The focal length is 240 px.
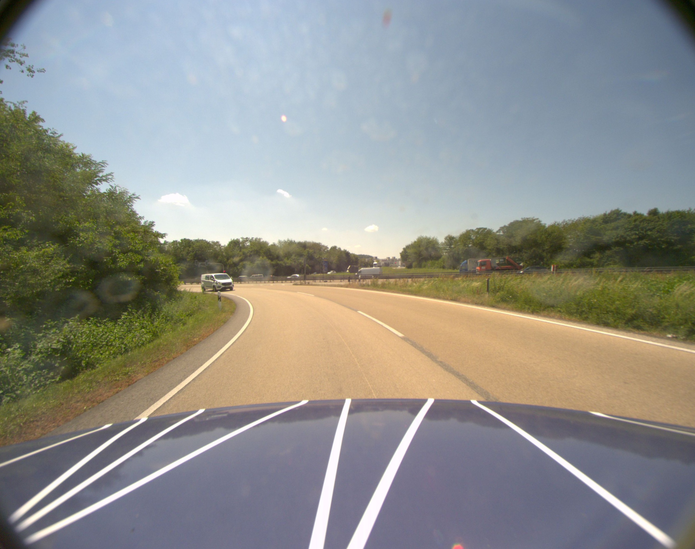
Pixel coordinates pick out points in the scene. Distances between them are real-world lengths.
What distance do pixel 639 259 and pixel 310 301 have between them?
238 ft

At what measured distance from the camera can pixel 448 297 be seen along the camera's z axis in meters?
12.1

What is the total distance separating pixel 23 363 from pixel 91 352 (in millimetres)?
1483

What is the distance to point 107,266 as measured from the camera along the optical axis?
792 centimetres

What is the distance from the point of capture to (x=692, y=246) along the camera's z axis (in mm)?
47471

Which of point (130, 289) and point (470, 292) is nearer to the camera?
point (130, 289)

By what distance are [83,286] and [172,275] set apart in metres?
8.20

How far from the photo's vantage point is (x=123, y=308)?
9.81 meters

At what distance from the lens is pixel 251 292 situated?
23.4 m

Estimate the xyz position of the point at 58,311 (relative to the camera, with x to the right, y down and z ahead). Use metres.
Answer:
(-8.27, 0.96, 6.95)

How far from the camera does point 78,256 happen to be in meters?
7.52

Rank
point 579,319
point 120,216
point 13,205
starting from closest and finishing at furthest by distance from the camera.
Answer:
point 579,319 < point 13,205 < point 120,216

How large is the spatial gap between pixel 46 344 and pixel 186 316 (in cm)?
440

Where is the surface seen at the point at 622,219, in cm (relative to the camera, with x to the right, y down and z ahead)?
(6007, -1259, 5363)

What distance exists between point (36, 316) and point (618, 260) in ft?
268

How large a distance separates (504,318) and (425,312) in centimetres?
256

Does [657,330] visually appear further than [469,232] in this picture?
No

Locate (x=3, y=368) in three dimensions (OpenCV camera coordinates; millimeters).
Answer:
(-5404, 1422, 3823)

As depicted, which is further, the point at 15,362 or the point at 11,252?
the point at 11,252

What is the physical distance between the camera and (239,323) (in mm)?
9422

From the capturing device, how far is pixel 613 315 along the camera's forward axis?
5451 mm

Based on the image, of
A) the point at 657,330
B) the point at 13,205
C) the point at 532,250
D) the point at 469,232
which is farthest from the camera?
the point at 469,232

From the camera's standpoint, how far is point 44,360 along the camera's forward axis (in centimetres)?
479
